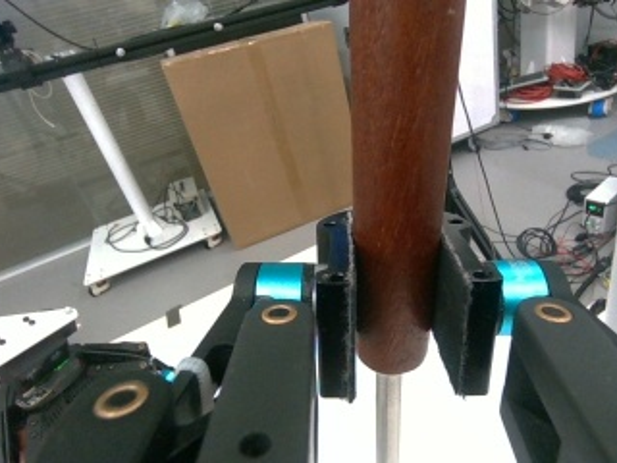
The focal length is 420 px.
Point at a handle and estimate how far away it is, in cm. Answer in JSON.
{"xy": [405, 174], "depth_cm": 8.2}
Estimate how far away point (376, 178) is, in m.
0.084
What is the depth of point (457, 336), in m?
0.084
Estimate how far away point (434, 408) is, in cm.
42.7
